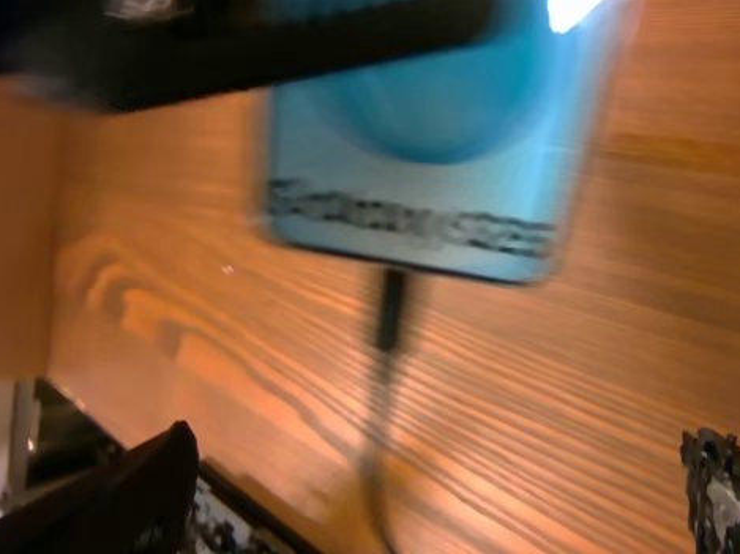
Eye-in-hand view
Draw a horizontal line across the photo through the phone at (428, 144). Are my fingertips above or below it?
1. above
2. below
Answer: 2. below
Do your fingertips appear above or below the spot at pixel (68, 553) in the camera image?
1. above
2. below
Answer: 1. above
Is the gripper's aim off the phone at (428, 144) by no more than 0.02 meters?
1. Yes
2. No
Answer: 2. No
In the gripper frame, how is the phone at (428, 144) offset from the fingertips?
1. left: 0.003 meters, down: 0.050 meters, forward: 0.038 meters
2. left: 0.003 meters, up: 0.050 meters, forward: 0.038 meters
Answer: 2. left: 0.003 meters, up: 0.050 meters, forward: 0.038 meters
